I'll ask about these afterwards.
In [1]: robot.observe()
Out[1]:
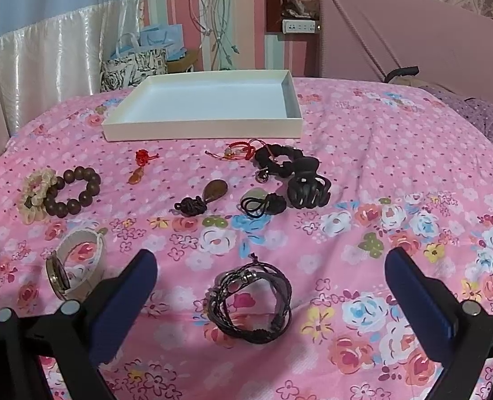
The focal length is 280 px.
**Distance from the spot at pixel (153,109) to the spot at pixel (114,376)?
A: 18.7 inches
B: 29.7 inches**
A

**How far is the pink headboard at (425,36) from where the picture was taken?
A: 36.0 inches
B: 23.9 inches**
A

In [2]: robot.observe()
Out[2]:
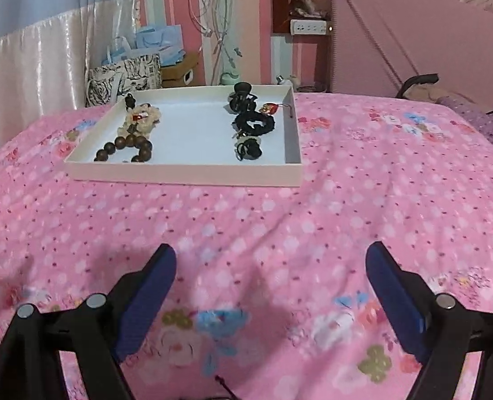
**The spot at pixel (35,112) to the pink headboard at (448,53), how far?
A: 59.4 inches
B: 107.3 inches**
A

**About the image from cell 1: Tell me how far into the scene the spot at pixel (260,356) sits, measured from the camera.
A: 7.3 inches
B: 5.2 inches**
A

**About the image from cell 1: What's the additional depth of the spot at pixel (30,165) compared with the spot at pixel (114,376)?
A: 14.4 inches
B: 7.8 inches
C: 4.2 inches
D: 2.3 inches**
B

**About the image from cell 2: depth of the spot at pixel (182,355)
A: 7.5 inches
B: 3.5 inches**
A

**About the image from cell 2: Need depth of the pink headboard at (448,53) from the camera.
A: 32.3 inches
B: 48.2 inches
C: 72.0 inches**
A

